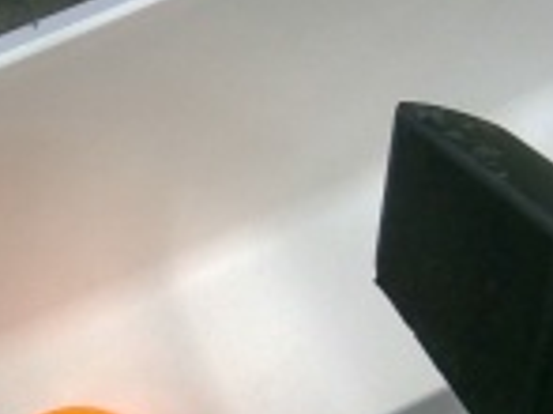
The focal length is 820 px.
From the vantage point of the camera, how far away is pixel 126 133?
18.2 centimetres

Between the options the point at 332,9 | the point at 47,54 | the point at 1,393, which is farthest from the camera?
the point at 1,393

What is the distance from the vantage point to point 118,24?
0.522 ft

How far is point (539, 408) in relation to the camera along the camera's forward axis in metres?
0.086

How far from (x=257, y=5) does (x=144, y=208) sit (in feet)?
0.195

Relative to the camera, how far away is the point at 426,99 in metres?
0.230

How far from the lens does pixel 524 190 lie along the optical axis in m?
0.089

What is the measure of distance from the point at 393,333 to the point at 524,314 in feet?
0.452

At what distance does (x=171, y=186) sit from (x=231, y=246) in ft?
0.116

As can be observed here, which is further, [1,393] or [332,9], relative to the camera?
[1,393]

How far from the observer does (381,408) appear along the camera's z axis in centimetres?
21.1

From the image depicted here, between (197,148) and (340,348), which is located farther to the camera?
(340,348)

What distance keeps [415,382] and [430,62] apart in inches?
3.16

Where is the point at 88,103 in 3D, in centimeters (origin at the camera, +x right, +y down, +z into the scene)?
(-4.0, -2.2, 17.0)

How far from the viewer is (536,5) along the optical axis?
0.224 metres

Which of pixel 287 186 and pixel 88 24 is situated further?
pixel 287 186

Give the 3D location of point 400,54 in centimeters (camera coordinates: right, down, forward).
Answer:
(2.9, -3.8, 21.1)

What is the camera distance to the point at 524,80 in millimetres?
247

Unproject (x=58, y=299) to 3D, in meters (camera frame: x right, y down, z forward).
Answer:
(-0.058, 0.025, 0.213)

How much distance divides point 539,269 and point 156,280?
0.502 ft

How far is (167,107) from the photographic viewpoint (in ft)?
0.599

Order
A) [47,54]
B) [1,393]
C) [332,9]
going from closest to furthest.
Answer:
[47,54] < [332,9] < [1,393]
